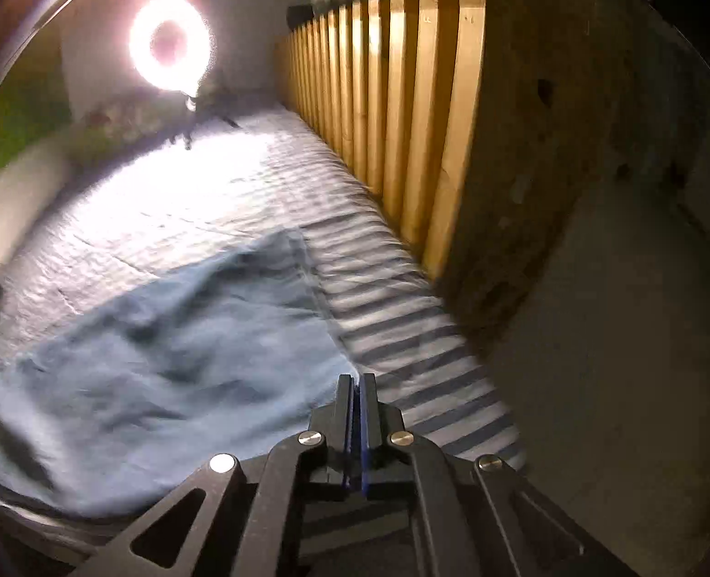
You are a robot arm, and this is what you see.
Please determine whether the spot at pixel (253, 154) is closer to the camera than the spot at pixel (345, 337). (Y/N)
N.

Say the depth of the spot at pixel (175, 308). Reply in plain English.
The camera is 0.229 metres from the spot at pixel (175, 308).

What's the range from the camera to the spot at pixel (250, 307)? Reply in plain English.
About 0.225 metres from the camera.

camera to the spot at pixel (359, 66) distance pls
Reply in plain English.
Looks like 0.294 metres.

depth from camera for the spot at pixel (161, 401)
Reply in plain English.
Estimated at 0.168 metres.

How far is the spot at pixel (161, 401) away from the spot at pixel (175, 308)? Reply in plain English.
Around 0.093 metres.

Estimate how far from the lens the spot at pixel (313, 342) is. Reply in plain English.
Looks like 0.203 metres.

